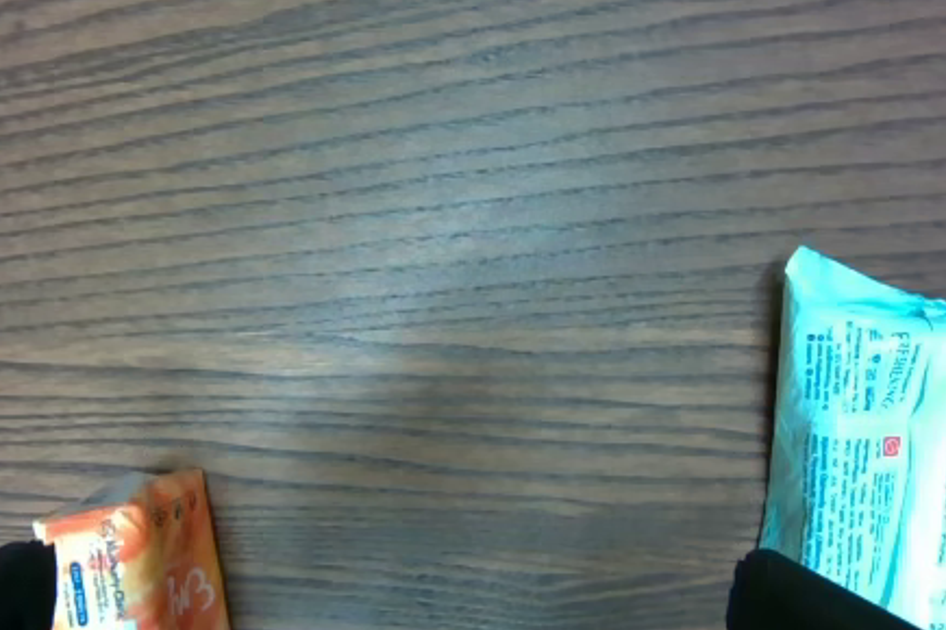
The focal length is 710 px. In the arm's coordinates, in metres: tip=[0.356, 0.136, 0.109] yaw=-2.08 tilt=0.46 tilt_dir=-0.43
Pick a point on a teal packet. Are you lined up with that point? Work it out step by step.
Teal packet: pixel (936, 481)
Where the gripper would land: (414, 452)
Error right in the image ~ 0.133 m
Error up in the image ~ -0.002 m
Image right, in the arm's axes = (cos(yaw), sin(yaw)) = (cos(-2.08), sin(-2.08)) = (-0.487, -0.873)
Image up, in the arm's axes = (-sin(yaw), cos(yaw)) = (0.873, -0.487)
Move = error right * image right + error up * image up = 0.133 * (-0.487, -0.873) + (-0.002) * (0.873, -0.487) = (-0.067, -0.115) m
Goal = tip + move = (0.356, 0.136) + (-0.067, -0.115) = (0.289, 0.021) m
Length of the move = sqrt((-0.067)**2 + (-0.115)**2) = 0.133 m
Lined up (within 0.02 m)? 0.133 >= 0.02, so no
